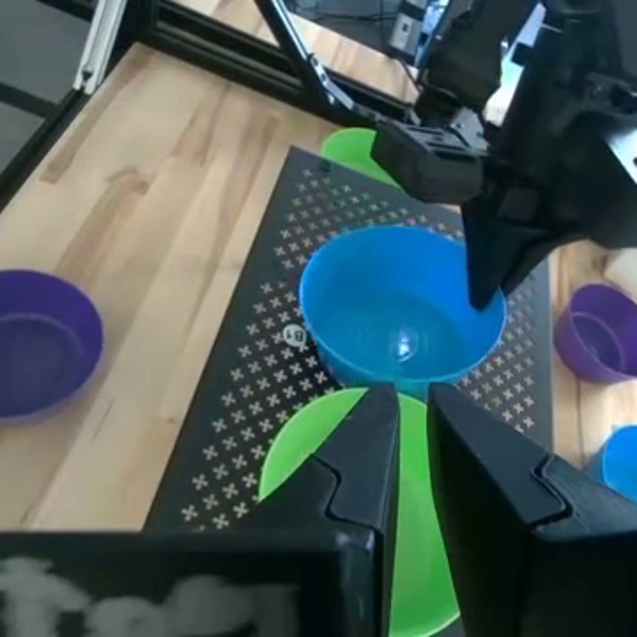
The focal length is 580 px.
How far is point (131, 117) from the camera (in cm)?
60.1
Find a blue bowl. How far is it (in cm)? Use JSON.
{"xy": [399, 330], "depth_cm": 37.0}
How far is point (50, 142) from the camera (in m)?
0.547
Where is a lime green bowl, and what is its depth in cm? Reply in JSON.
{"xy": [427, 609], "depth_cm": 27.8}
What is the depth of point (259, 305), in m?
0.359
